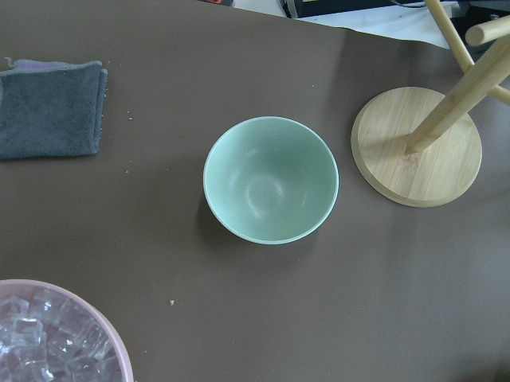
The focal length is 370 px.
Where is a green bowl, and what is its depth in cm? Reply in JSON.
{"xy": [272, 173], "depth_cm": 41.5}
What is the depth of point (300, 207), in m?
0.40
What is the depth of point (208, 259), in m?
0.40
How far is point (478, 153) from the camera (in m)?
0.43
